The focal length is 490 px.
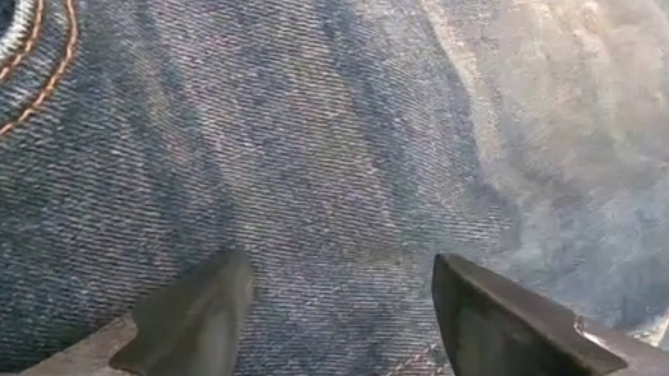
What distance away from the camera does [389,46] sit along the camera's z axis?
5.11 inches

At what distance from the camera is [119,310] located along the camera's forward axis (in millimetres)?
93

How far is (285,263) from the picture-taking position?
11.1 centimetres

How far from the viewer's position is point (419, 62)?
0.437 feet

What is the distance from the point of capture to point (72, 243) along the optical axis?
9.1 centimetres

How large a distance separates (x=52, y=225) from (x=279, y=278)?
0.05 metres

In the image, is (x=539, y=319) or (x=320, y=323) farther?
(x=320, y=323)

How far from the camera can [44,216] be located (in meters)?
0.09

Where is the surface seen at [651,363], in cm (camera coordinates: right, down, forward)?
(3.9, 2.2, 6.4)

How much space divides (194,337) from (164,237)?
3.1cm

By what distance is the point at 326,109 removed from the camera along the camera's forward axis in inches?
4.74

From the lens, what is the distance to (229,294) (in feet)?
0.30

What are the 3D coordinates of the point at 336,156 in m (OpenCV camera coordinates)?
(0.000, -0.007, 0.120)

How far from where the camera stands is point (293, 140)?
11.6 centimetres

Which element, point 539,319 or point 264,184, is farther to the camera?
point 264,184

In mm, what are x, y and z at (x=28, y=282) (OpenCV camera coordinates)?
(-58, 18, 87)

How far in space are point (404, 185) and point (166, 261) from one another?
0.06 metres

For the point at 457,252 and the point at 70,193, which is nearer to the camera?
the point at 70,193
